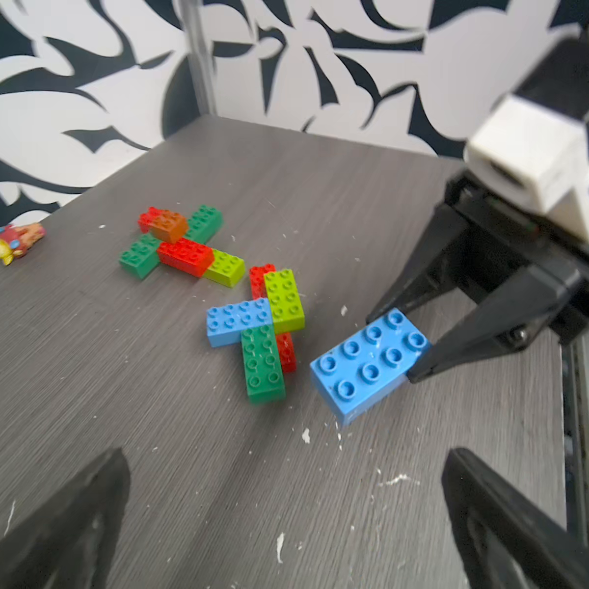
**Question:** In a y-up frame laid over the photo, is the y component of the offset vector from the small orange lego brick at pixel (168,227) toward the blue brick at pixel (361,371) negative or positive?
a. negative
b. positive
**Answer:** a.

**Question:** Someone told to hand over the right one of the lime brick at pixel (279,281) and the small orange lego brick at pixel (168,227), as seen in this photo, gives the lime brick at pixel (279,281). Was that wrong?
a. yes
b. no
**Answer:** b.

**Question:** Which side of the blue brick at pixel (361,371) is the small orange lego brick at pixel (168,227) on, right or left?
a. right
b. left
**Answer:** b.

**Question:** Cropping in from just one edge, from which edge, top or bottom, would the lime brick at pixel (279,281) survive longer than the blue brick at pixel (361,371)?
a. top
b. bottom
**Answer:** b.

**Question:** If the two were slid sideways, each keeping its distance from the camera, until they overlapped in the picture, which of the lime brick at pixel (279,281) or the blue brick at pixel (361,371) would be on top?
a. the blue brick
b. the lime brick
**Answer:** a.

